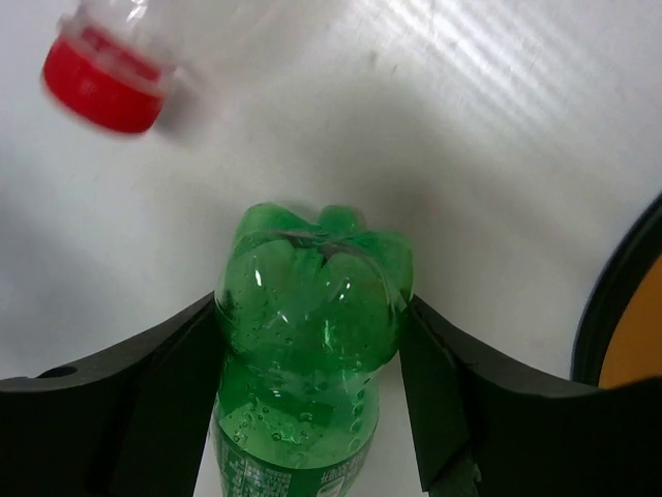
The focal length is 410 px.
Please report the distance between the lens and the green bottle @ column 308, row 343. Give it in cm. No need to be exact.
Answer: Around 11 cm.
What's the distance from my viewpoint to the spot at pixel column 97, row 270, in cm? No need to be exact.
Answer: 19 cm or so.
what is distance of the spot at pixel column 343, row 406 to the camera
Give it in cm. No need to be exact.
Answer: Its depth is about 12 cm.
